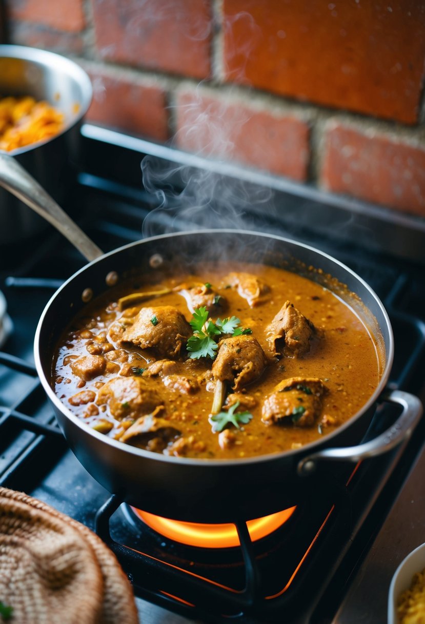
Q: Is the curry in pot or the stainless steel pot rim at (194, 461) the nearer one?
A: The stainless steel pot rim sits closer.
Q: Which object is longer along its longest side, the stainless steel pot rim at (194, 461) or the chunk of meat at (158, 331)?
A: the stainless steel pot rim
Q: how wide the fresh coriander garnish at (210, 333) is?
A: Around 0.044 m, I'd say.
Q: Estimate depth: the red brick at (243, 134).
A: 1.135 m, roughly.
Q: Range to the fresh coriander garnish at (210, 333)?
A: 0.897 m.
